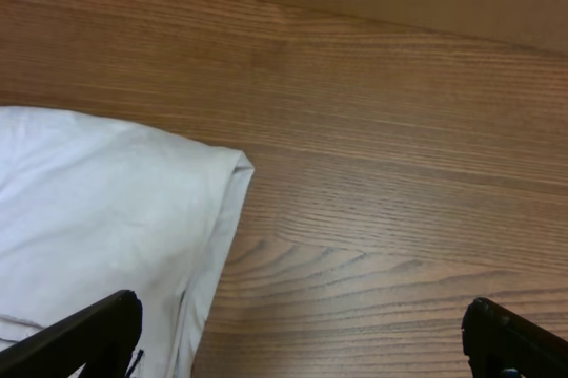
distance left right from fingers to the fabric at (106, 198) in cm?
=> 15.1 cm to the left
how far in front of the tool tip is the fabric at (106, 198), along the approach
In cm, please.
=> 15.8 cm
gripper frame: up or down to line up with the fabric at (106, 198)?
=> down
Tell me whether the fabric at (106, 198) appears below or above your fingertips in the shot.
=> above
